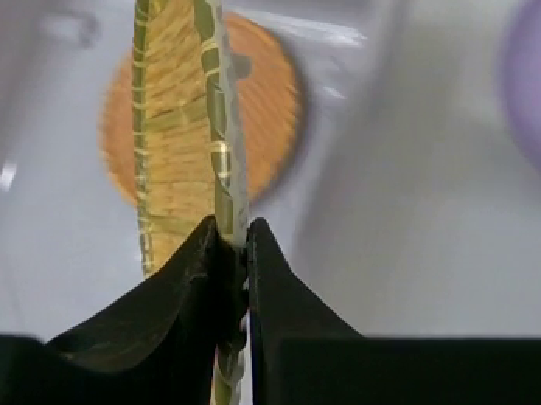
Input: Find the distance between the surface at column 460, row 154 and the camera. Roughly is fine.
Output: 43 cm.
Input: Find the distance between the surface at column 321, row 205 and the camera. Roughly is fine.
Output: 35 cm.
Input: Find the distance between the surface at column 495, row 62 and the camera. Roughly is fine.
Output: 43 cm.
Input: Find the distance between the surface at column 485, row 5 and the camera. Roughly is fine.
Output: 44 cm.
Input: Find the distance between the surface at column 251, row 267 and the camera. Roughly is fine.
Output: 11 cm.
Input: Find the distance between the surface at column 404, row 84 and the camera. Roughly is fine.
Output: 45 cm.
